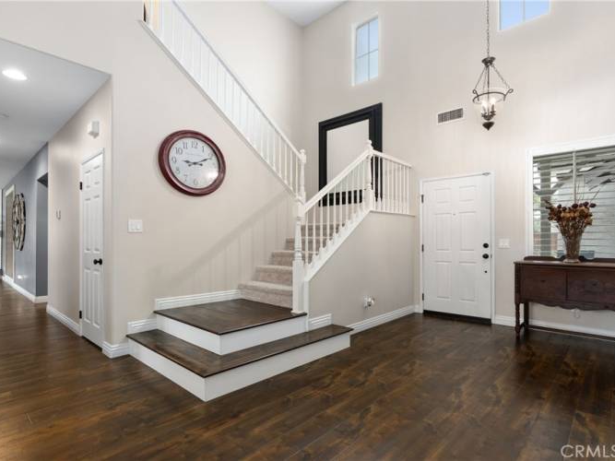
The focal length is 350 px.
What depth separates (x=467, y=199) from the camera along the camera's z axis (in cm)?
487

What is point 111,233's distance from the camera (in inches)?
140

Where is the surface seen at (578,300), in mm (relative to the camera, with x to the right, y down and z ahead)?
(2906, 745, 3624)

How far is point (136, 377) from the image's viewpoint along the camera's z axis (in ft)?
9.98

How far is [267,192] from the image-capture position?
5010 millimetres

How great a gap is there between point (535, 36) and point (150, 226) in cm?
523

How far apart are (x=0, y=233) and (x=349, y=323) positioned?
41.0ft

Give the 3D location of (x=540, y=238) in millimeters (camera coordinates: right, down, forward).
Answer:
(2938, 98, 4273)

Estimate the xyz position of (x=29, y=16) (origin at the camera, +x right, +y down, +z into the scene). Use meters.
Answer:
(-2.37, -1.84, 3.06)

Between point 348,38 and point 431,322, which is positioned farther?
point 348,38

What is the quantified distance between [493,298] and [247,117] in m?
4.30

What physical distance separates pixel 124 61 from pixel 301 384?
357 centimetres

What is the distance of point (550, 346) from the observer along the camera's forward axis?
12.1 ft

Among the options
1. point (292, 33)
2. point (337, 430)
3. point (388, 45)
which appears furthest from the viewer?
point (292, 33)

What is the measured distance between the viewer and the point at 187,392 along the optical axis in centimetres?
271

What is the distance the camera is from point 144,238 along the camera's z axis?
375 cm

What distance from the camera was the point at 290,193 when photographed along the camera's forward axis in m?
5.35

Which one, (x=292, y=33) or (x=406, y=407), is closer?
(x=406, y=407)

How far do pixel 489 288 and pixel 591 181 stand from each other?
176cm

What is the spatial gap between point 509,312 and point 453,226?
136 centimetres

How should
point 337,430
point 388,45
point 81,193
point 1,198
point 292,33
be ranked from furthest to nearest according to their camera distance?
point 1,198, point 292,33, point 388,45, point 81,193, point 337,430

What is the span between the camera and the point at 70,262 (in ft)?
15.7

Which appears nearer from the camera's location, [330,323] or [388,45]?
[330,323]
